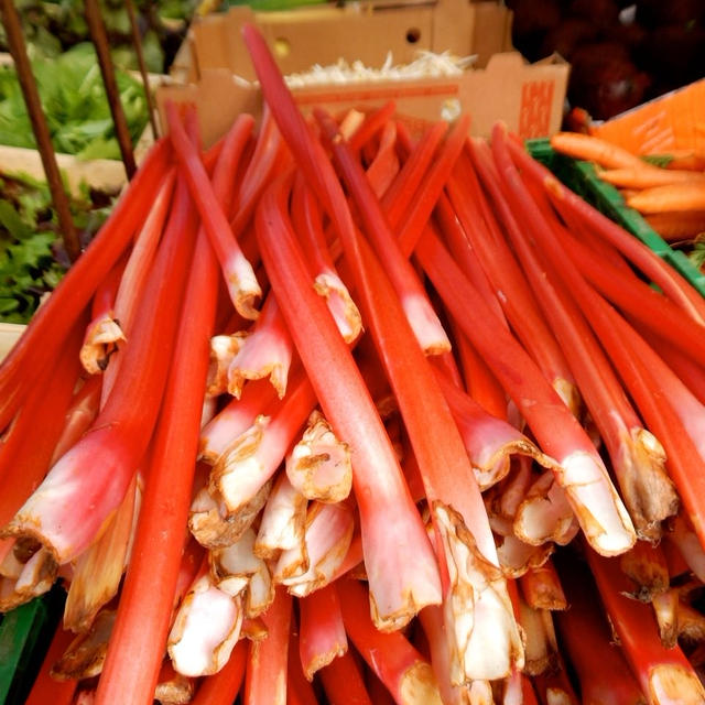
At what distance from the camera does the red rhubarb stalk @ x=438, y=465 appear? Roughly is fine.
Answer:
I'd estimate 67cm.
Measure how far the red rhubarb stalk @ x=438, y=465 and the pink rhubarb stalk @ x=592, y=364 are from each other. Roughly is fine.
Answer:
It's about 16cm.
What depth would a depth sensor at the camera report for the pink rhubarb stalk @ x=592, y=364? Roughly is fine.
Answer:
I'd estimate 76cm.
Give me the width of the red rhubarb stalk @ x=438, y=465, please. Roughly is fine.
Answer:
I'd say 3cm.
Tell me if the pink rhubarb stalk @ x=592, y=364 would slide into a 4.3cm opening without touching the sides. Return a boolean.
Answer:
True
